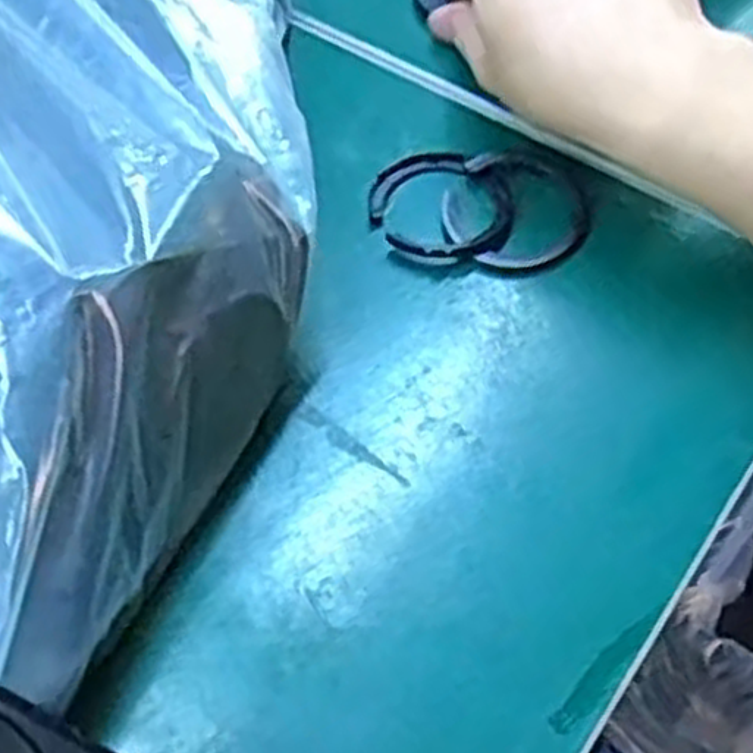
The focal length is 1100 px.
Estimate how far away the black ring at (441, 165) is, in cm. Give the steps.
Endpoints: (367, 209), (514, 209)
Real size ≈ 5.2 cm
Size in the image = 514 - 367 = 147 px
Distance from the camera = focal length × real size / size in the image = 1100 × 5.2 / 147 = 38.9 cm
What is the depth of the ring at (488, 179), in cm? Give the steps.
Endpoints: (440, 213), (592, 213)
Real size ≈ 5.5 cm
Size in the image = 592 - 440 = 152 px
Distance from the camera = focal length × real size / size in the image = 1100 × 5.5 / 152 = 39.8 cm
